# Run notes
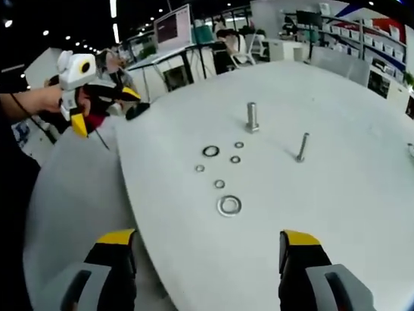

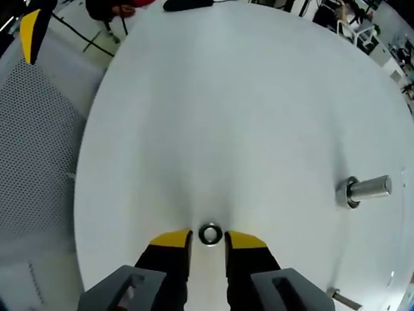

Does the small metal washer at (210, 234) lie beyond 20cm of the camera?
no

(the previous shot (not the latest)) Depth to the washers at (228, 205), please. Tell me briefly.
I'd say 22.7cm.

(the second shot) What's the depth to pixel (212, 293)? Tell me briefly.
9.9cm from the camera.

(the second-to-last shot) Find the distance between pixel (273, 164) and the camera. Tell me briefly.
I'd estimate 26.7cm.

